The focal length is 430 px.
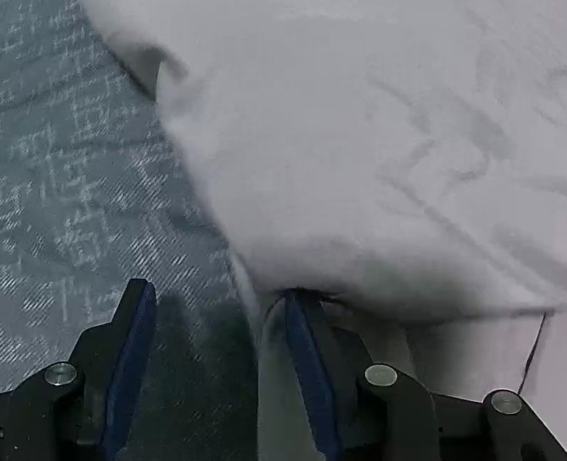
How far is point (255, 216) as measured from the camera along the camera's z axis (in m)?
0.12

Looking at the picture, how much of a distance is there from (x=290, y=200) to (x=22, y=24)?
0.20m

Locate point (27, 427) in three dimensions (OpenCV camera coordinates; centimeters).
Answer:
(-4.2, 3.6, 6.0)

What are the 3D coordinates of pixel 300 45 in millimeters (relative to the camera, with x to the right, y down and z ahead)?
(8, -68, 150)

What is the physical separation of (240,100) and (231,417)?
0.337 feet

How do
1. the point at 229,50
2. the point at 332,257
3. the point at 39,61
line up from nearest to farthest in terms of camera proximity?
the point at 332,257 < the point at 229,50 < the point at 39,61

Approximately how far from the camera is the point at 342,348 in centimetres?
9.6

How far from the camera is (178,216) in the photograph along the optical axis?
15.4 cm

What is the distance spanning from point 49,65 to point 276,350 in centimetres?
17.5

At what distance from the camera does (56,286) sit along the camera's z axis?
0.14 metres

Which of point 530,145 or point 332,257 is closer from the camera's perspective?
point 332,257

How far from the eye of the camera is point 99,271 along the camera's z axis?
14.6cm

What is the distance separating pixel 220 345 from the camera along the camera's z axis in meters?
0.14

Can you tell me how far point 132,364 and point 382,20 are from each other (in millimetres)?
158

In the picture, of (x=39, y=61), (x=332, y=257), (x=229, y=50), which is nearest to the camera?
(x=332, y=257)

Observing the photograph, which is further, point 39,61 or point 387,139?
point 39,61

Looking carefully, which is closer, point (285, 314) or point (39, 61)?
point (285, 314)

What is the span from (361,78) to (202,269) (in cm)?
8.8

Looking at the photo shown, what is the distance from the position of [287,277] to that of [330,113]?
2.23 inches

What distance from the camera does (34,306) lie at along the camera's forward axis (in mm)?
140

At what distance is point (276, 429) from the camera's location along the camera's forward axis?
124 mm

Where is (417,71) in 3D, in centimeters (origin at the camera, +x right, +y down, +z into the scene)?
(5.4, -6.0, 15.6)

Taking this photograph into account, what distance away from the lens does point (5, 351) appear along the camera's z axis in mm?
133
